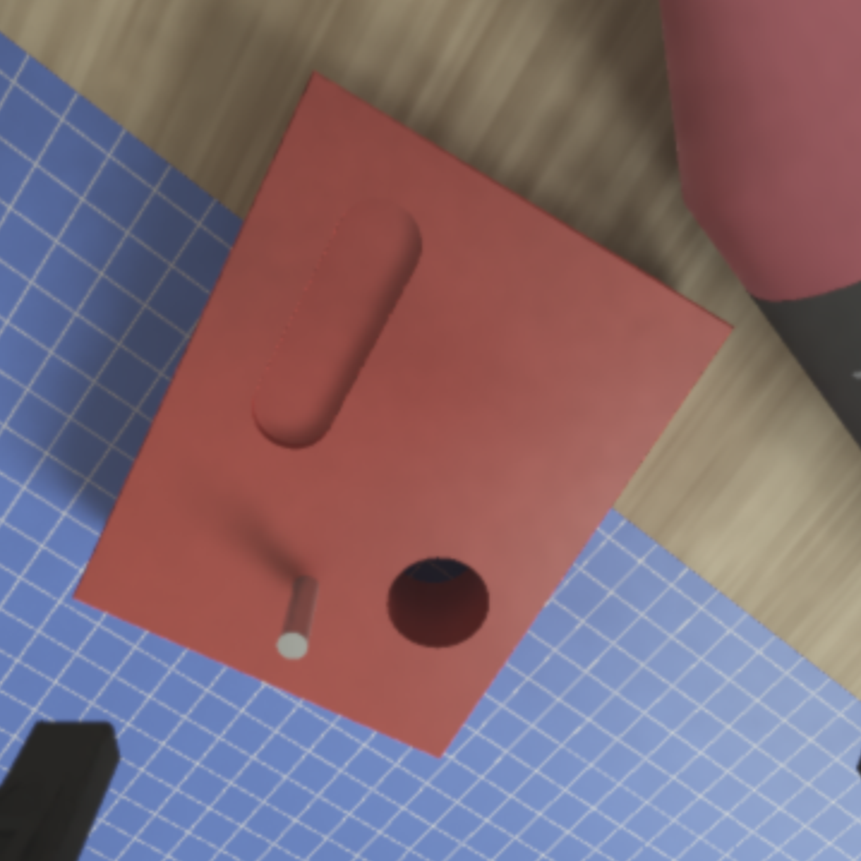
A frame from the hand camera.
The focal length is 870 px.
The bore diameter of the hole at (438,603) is 0.9 inches.
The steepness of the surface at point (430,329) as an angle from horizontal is 0°.
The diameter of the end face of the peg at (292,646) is 0.2 inches.
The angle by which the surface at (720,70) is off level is 63°.
